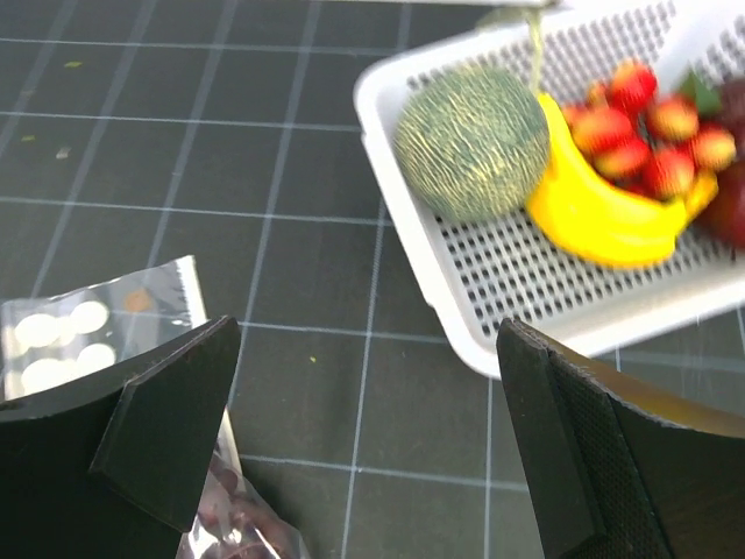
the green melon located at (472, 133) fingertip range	0.209 m
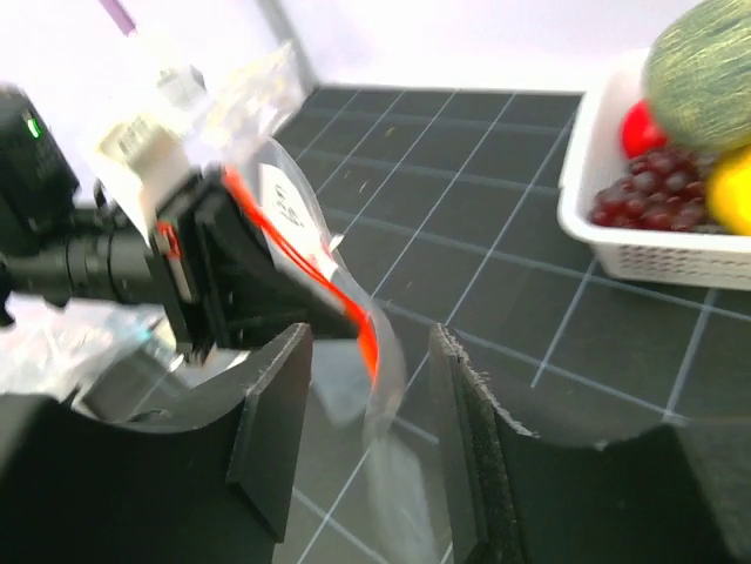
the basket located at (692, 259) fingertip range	0.340 m
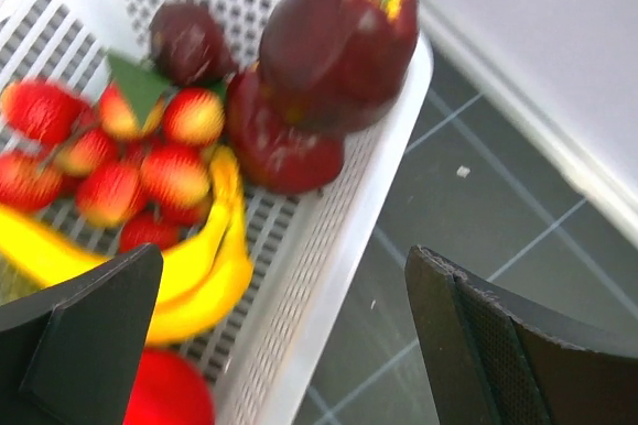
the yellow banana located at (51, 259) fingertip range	0.151 m
